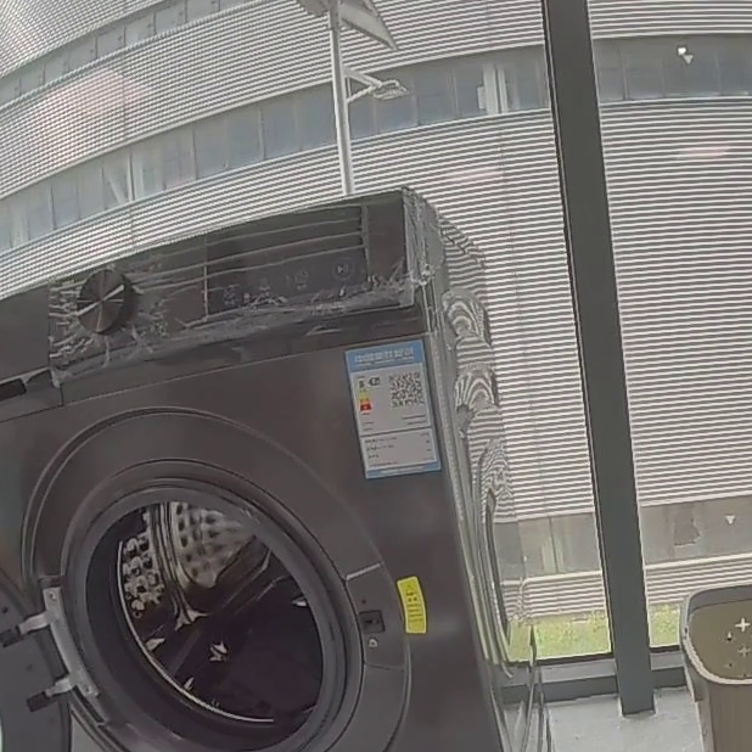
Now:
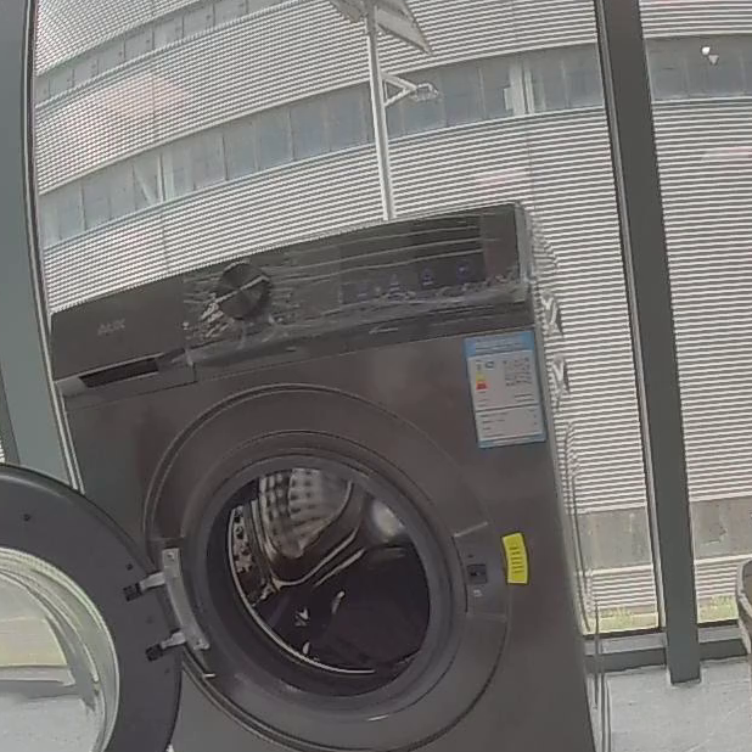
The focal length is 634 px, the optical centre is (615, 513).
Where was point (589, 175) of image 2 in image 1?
[532, 167]
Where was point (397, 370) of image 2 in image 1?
[274, 389]
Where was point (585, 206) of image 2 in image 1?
[527, 200]
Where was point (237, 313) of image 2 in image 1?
[100, 327]
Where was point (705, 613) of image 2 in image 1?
[661, 635]
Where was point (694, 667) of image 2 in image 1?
[647, 697]
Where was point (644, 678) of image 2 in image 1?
[592, 709]
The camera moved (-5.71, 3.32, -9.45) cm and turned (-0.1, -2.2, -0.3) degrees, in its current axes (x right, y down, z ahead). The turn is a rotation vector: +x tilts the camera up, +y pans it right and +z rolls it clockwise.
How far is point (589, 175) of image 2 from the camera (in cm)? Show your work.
Match in image 1: (532, 167)
Lens distortion: too large to triangulate
Depth ≈ 115.3 cm
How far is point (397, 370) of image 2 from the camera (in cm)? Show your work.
Match in image 1: (274, 389)
Lens distortion: too large to triangulate
Depth ≈ 60.0 cm
